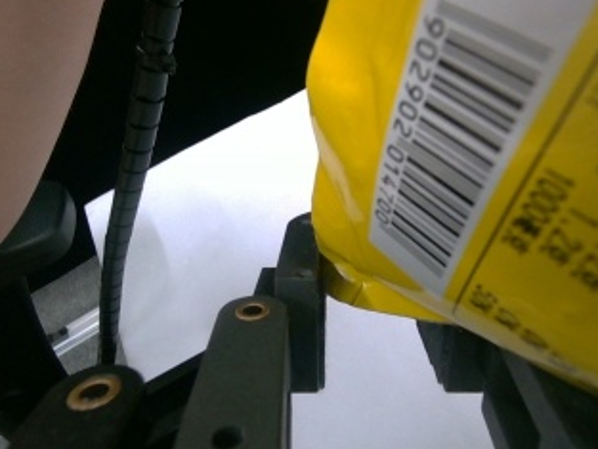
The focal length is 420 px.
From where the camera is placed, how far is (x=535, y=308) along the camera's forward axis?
0.06 m

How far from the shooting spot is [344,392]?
215 millimetres

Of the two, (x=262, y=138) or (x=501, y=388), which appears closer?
(x=501, y=388)

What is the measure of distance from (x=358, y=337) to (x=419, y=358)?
36mm

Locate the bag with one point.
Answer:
[505,140]

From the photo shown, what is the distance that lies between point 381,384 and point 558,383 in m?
0.17

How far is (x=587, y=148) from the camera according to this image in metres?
0.04

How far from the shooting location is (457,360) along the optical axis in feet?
0.27

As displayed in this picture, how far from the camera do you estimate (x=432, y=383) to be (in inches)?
8.03

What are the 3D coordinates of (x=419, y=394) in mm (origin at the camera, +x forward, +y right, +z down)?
(202, 60, 85)

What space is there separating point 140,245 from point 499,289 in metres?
0.33

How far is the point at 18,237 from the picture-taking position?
26.2cm

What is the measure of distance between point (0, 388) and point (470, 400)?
1.087 feet

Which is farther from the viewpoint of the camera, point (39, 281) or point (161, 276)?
point (39, 281)

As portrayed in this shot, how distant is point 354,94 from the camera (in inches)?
2.45

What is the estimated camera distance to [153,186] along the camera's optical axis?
1.321 ft

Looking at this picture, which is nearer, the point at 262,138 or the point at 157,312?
the point at 157,312

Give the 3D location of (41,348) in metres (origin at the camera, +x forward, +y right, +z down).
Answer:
(0.334, -0.196, 0.095)
